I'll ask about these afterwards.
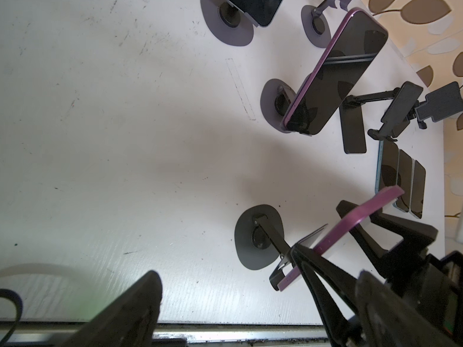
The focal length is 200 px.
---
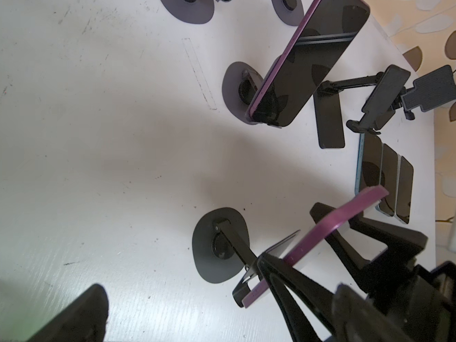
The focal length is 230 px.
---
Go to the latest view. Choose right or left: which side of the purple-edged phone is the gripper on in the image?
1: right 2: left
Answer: 2
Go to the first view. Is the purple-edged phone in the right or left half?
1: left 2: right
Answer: 2
